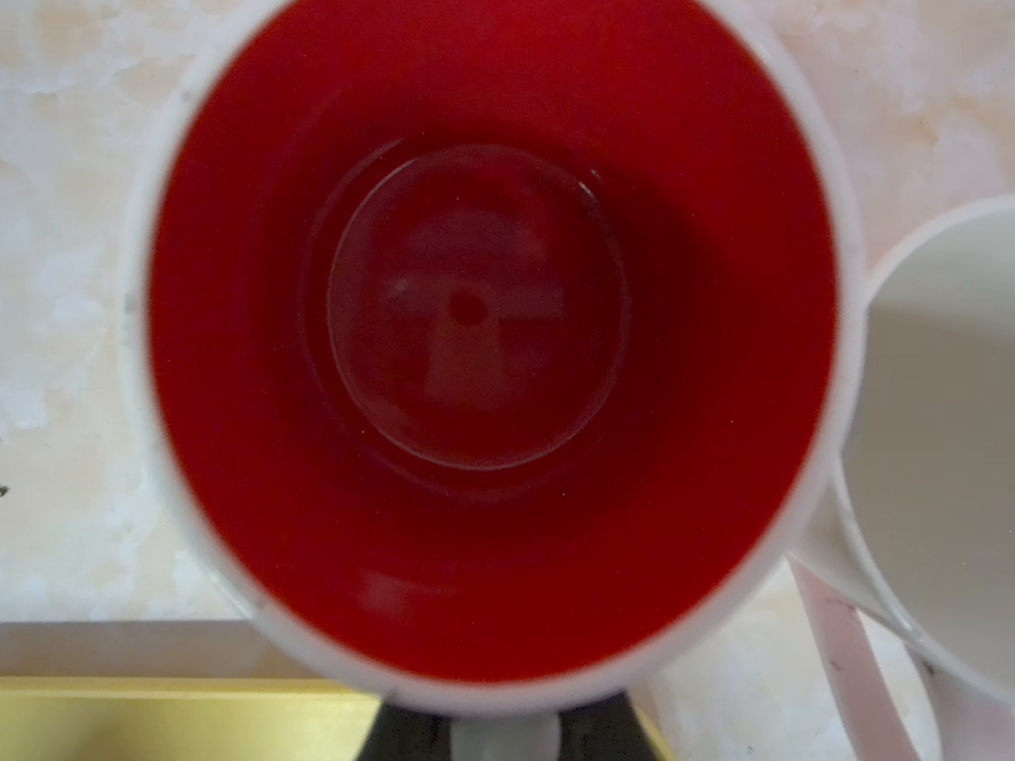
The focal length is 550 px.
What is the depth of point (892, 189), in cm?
20.1
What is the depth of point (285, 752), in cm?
17.9
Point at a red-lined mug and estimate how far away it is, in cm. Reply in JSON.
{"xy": [495, 302], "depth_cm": 13.2}
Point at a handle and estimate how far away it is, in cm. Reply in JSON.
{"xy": [979, 731], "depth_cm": 10.0}
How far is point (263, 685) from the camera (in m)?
0.17
